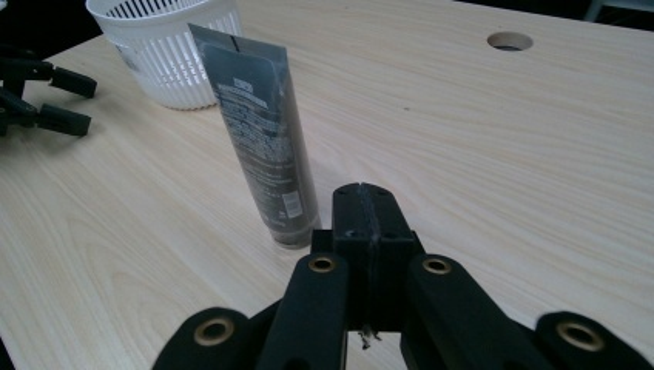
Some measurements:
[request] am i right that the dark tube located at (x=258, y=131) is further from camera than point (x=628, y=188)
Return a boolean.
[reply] false
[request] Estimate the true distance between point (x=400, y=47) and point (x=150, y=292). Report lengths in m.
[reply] Somewhere around 0.368 m.
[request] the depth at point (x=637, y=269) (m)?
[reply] About 0.200 m from the camera.
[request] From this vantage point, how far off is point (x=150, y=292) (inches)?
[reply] Approximately 8.9 in.
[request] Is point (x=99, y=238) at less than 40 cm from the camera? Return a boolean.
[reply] true
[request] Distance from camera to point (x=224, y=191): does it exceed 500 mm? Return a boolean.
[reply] false
